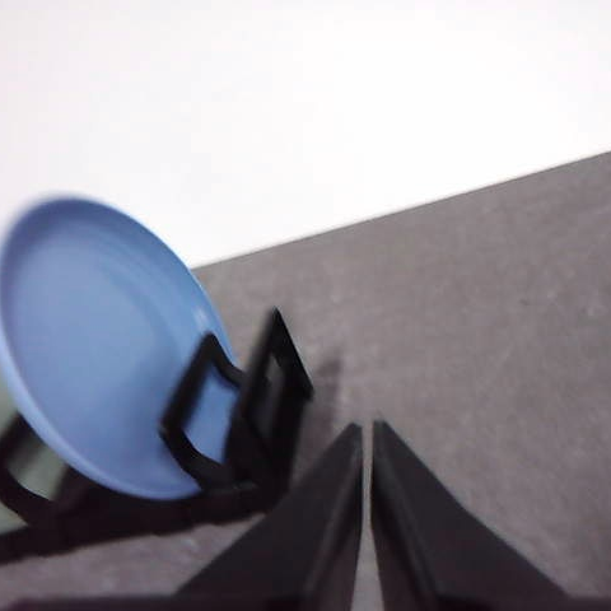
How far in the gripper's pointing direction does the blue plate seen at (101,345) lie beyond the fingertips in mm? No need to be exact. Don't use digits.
Two hundred twenty-nine millimetres
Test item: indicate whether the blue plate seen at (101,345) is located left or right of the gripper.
Left
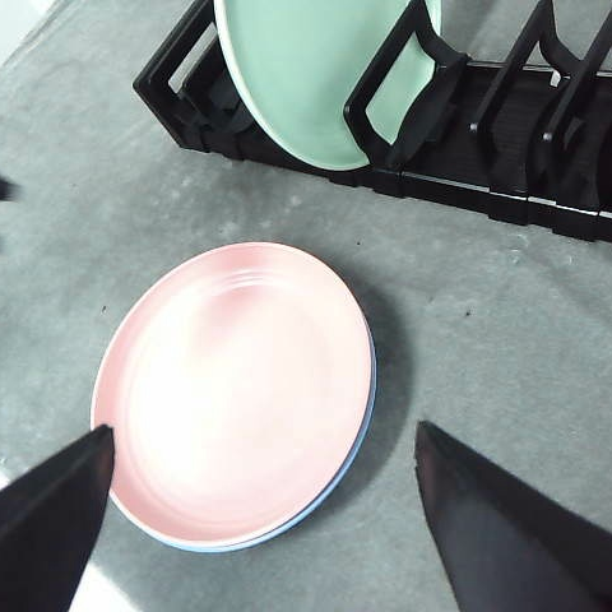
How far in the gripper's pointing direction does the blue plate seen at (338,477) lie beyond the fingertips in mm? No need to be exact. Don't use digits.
One hundred fifty-five millimetres
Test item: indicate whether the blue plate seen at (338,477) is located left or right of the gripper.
Right
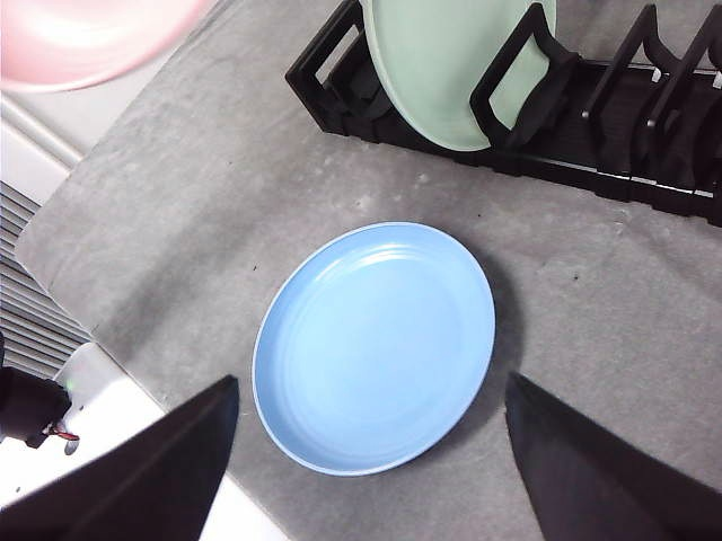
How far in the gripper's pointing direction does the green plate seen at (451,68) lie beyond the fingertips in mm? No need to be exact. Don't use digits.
Three hundred thirty millimetres
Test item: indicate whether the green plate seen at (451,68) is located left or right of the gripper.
Right
